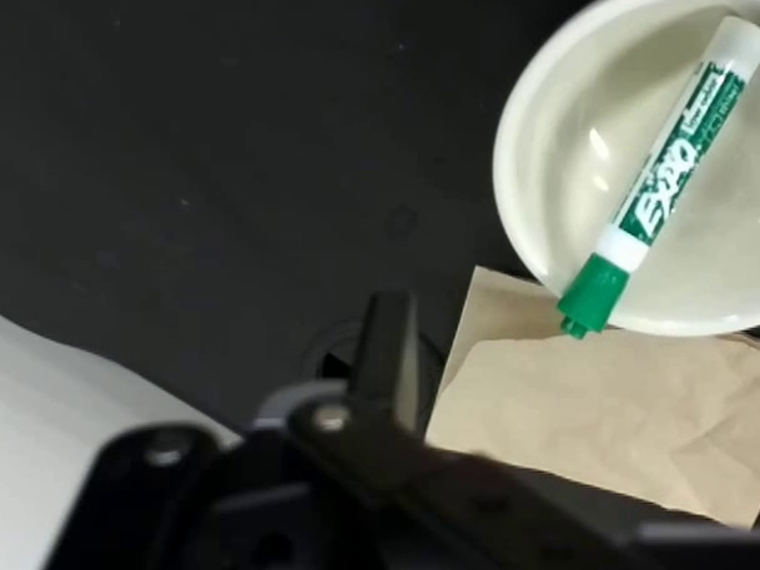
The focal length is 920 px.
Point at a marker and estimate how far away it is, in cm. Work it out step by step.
Pixel: (736, 48)
Opposite edges: (570, 335), (751, 23)
Size in the image = √((751 - 570)² + (335 - 23)²) = 361 px
True size ≈ 11.7 cm
Distance = focal length · true size / size in the image = 920 · 11.7 / 361 = 29.8 cm
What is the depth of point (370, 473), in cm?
10.3
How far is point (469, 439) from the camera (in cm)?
42.1
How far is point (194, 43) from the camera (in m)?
0.338
